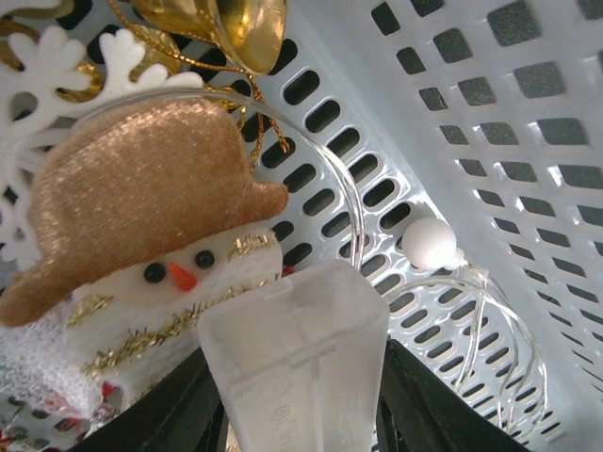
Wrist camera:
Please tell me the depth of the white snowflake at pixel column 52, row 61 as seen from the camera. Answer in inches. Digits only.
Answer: 2.7
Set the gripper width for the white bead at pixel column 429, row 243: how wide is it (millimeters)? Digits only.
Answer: 15
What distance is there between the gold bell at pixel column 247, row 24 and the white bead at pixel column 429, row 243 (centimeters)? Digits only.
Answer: 7.4
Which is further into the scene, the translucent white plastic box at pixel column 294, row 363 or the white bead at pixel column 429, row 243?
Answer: white bead
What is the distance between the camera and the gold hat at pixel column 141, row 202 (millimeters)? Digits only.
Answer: 75
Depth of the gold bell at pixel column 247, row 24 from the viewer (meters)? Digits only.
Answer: 0.078
